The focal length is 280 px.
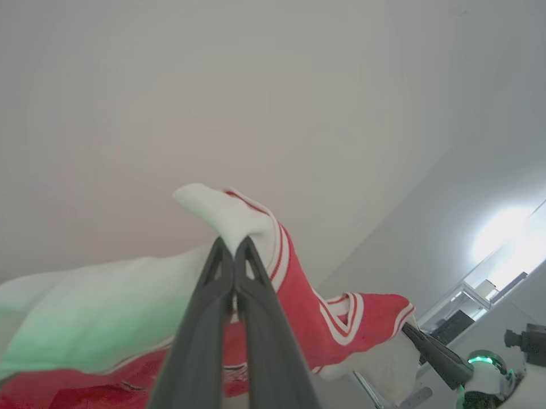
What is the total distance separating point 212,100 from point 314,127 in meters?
0.174

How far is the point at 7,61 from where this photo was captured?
230 mm

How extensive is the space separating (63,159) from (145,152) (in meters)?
0.092

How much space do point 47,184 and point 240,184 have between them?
0.251 m

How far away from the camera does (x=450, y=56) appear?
54.7 centimetres

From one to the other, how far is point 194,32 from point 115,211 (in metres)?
0.238

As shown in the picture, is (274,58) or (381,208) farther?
(381,208)

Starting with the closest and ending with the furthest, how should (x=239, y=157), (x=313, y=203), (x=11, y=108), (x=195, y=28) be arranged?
(x=11, y=108), (x=195, y=28), (x=239, y=157), (x=313, y=203)

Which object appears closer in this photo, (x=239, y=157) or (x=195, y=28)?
(x=195, y=28)

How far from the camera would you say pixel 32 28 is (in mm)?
231

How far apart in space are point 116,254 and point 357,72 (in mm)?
455

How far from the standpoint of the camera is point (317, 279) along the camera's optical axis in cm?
64.8

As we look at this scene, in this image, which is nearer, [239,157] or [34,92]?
[34,92]

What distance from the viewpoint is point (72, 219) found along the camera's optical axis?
32.0cm

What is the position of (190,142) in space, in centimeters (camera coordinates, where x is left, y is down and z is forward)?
(10.9, -8.1, 36.1)

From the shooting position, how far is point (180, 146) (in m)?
0.354

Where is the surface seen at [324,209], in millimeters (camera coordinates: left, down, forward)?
(-97, 10, 553)

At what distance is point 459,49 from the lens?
0.552m

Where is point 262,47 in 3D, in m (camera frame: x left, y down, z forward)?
(0.014, -0.199, 0.359)

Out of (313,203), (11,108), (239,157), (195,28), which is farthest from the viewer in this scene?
(313,203)

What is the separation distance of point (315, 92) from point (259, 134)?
0.108m

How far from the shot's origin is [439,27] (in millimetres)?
504

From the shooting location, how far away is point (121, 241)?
367 mm
